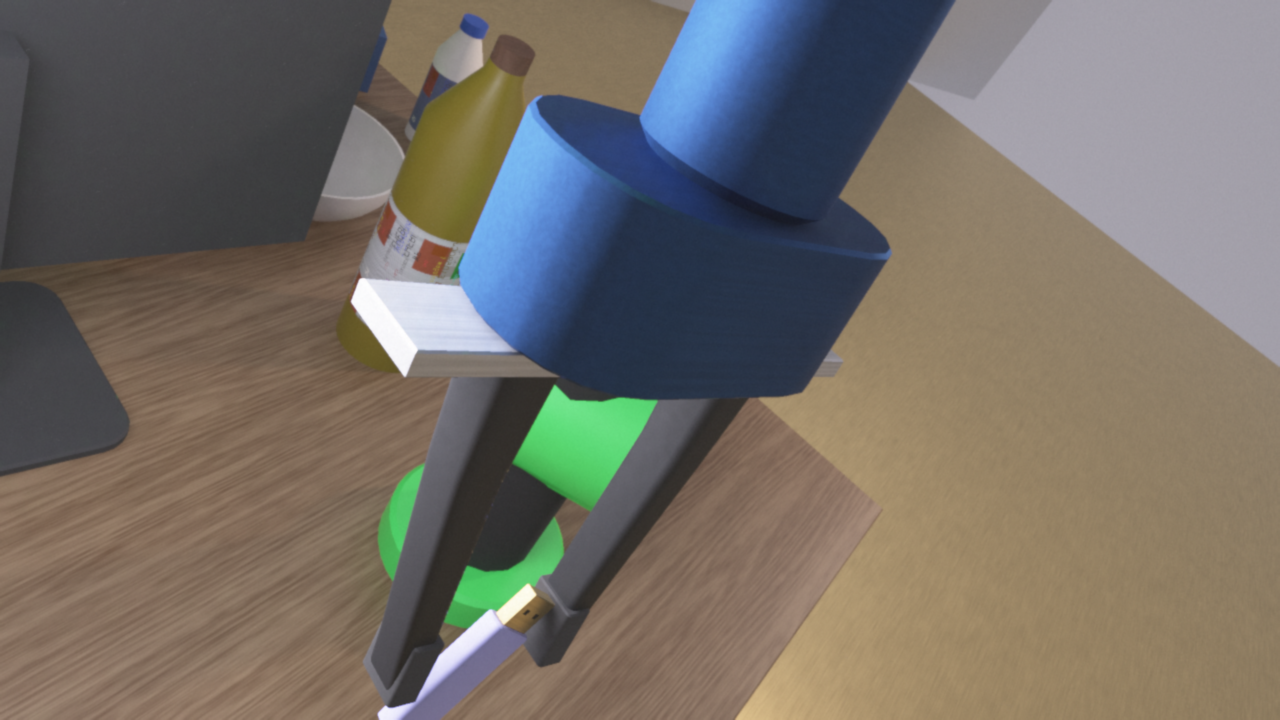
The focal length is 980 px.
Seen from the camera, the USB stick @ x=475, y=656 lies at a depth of 10 inches.
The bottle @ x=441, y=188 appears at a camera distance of 30 inches.
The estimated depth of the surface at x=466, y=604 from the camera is 28 inches.
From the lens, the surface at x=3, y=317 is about 28 inches away.
